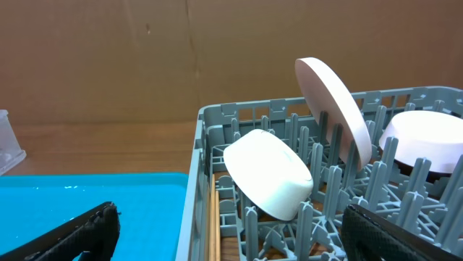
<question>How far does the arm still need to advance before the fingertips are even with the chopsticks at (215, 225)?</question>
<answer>14.0 centimeters</answer>
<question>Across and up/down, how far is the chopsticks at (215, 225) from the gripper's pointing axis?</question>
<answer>left: 1.7 centimeters, down: 15.3 centimeters</answer>
